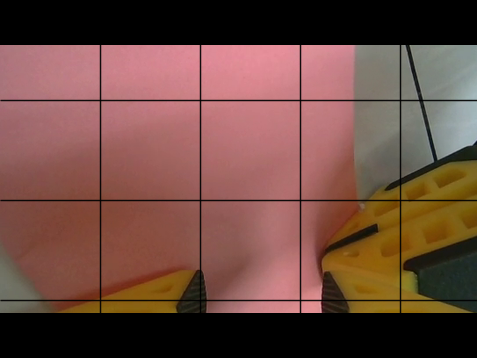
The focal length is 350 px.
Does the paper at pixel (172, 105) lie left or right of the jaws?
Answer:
left
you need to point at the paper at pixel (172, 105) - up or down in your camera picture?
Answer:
up
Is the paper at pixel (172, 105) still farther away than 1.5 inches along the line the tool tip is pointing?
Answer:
no
